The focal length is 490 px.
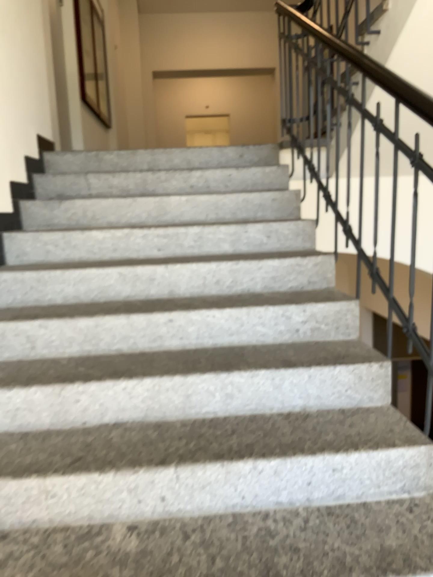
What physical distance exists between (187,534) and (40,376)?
0.71m

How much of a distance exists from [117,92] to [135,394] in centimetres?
183

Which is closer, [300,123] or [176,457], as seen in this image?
[176,457]

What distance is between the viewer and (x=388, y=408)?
159 centimetres

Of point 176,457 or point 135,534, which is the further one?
point 176,457

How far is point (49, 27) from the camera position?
320 centimetres

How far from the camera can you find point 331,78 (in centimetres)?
231

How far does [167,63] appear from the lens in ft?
10.5

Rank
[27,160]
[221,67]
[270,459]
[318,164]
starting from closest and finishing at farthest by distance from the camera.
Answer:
[270,459]
[27,160]
[318,164]
[221,67]

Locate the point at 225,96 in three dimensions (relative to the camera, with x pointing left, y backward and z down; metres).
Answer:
(-0.06, -2.74, -1.05)

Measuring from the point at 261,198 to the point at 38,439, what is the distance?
1459 millimetres

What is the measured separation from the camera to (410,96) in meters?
1.68

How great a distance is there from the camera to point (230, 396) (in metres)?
1.62

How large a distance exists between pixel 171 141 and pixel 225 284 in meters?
0.86

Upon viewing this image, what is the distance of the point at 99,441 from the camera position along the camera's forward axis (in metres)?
1.52

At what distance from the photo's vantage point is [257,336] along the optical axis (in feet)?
6.42

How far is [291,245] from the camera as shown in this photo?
2.08 metres

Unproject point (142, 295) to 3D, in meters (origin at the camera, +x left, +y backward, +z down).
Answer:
(0.24, -1.57, 0.04)

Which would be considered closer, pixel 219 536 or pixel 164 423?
pixel 219 536

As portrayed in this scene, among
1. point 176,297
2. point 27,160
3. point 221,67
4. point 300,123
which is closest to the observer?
point 176,297

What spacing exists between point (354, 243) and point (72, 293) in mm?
886

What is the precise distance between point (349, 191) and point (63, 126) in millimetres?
1893

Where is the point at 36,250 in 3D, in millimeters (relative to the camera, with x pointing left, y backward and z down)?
(757, -2047, -135)
